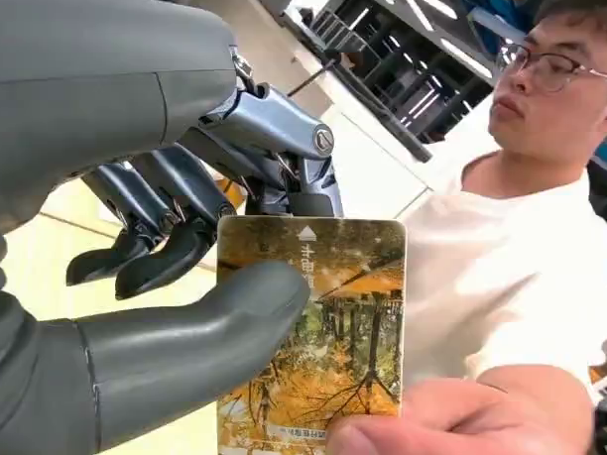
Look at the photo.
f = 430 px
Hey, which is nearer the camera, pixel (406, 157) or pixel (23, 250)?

Pixel (23, 250) is closer to the camera.

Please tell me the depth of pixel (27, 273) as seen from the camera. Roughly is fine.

Close to 0.32 m.

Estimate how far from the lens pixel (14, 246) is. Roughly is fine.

Depth: 0.33 m.

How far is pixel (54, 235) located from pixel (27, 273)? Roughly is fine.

0.05 m or so.

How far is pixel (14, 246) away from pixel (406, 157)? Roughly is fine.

0.38 m

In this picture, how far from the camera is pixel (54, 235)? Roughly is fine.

It's roughly 0.36 m from the lens.

